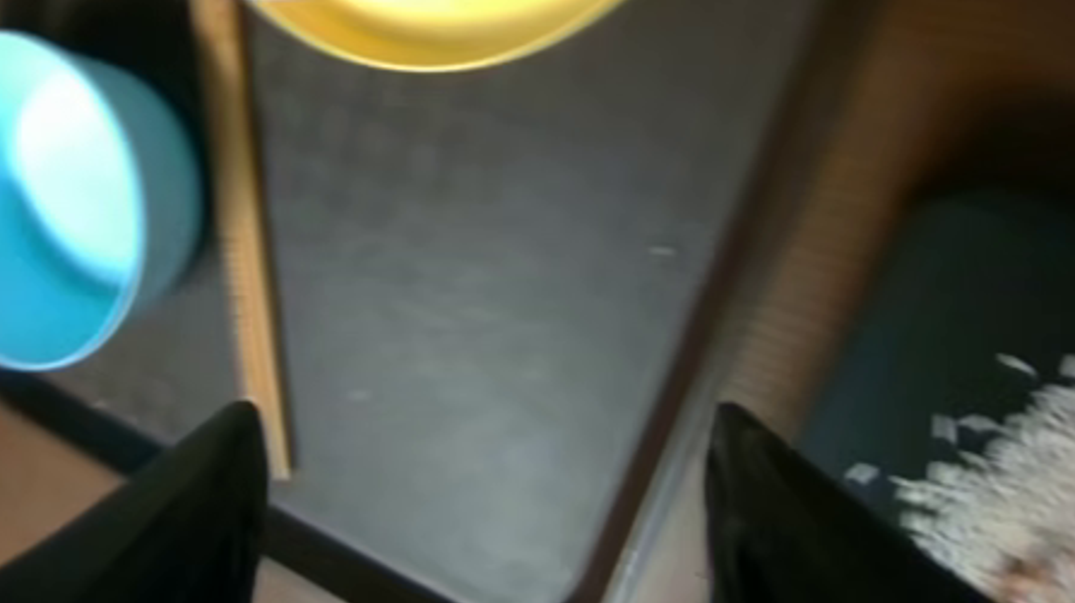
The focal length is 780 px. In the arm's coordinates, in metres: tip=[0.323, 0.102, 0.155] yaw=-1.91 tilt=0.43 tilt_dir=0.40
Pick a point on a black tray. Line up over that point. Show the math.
Black tray: pixel (513, 200)
Spot straight below the gripper: (632, 241)
Error right in the image ≈ -0.039 m
Error up in the image ≈ 0.012 m
Image right, in the arm's axes = (cos(yaw), sin(yaw)) = (cos(-1.91), sin(-1.91)) = (-0.333, -0.943)
Image up, in the arm's axes = (-sin(yaw), cos(yaw)) = (0.943, -0.333)
Move = error right × image right + error up × image up = -0.039 × (-0.333, -0.943) + 0.012 × (0.943, -0.333) = (0.024, 0.033) m
New position = tip + move = (0.323, 0.102) + (0.024, 0.033) = (0.347, 0.135) m
Distance to move = √(0.024² + 0.033²) = 0.041 m
Already lined up (within 0.02 m)? 0.041 ≥ 0.02, so no
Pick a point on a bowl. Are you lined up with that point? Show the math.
Bowl: pixel (37, 169)
Spot straight below the gripper: (632, 241)
Error right in the image ≈ -0.244 m
Error up in the image ≈ 0.016 m
Image right, in the arm's axes = (cos(yaw), sin(yaw)) = (cos(-1.91), sin(-1.91)) = (-0.333, -0.943)
Image up, in the arm's axes = (-sin(yaw), cos(yaw)) = (0.943, -0.333)
Move = error right × image right + error up × image up = -0.244 × (-0.333, -0.943) + 0.016 × (0.943, -0.333) = (0.096, 0.225) m
New position = tip + move = (0.323, 0.102) + (0.096, 0.225) = (0.419, 0.327) m
Distance to move = √(0.096² + 0.225²) = 0.245 m
Lined up (within 0.02 m)? 0.245 ≥ 0.02, so no
